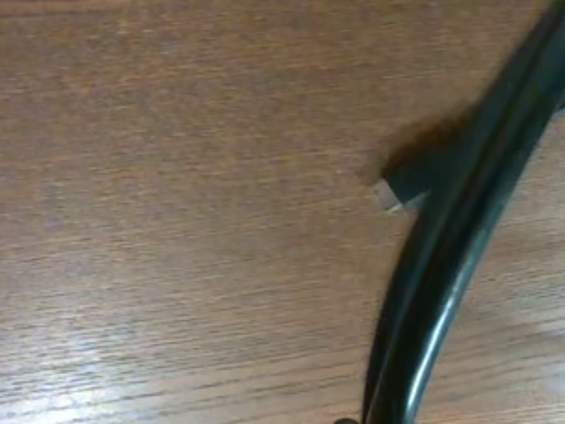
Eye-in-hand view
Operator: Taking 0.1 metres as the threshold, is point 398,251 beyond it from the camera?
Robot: yes
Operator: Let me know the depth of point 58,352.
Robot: 0.254 metres
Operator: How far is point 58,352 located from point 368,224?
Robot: 0.134 metres
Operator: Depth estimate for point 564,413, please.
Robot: 0.248 metres
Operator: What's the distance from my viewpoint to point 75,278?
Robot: 0.241 metres
